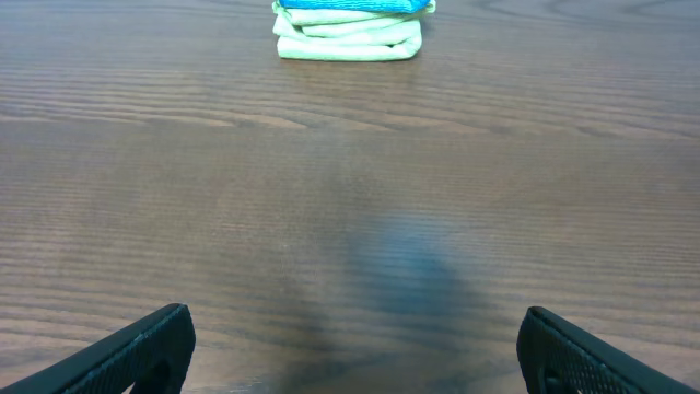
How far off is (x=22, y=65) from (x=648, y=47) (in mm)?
666

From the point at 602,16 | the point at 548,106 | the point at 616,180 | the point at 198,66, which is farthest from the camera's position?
the point at 602,16

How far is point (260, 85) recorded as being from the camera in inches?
13.29

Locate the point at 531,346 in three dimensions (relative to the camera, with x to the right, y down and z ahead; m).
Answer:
(0.045, 0.038, 0.089)

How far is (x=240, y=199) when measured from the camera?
25.5 centimetres

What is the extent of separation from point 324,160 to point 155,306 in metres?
0.151

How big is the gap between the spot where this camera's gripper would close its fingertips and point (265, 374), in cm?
11.8

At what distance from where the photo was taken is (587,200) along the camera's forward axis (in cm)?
26.2

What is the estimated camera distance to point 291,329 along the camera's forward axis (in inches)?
7.89

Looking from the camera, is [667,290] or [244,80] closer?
[667,290]

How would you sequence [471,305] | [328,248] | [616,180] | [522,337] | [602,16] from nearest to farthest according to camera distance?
[522,337], [471,305], [328,248], [616,180], [602,16]

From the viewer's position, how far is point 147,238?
234mm

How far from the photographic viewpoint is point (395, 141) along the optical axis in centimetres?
29.6

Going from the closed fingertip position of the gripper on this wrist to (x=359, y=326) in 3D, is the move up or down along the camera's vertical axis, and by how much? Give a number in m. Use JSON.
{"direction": "down", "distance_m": 0.040}

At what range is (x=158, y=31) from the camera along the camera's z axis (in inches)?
15.56

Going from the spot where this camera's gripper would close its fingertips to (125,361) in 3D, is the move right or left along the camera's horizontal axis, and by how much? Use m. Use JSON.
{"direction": "left", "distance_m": 0.044}

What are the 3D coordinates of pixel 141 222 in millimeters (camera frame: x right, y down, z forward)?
(-145, 17, 242)

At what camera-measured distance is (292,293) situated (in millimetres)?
214

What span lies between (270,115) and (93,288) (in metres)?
0.182

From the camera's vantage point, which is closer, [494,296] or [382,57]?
[494,296]

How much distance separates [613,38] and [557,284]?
0.351 meters

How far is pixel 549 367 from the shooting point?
8.1cm

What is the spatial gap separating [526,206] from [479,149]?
6.2cm

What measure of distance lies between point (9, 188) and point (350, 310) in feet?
0.867

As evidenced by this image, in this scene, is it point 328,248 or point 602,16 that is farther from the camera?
point 602,16

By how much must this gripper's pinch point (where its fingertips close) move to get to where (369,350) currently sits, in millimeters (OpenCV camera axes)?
(10, 50, 99)

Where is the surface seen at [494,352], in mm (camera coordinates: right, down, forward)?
(78, 86, 195)
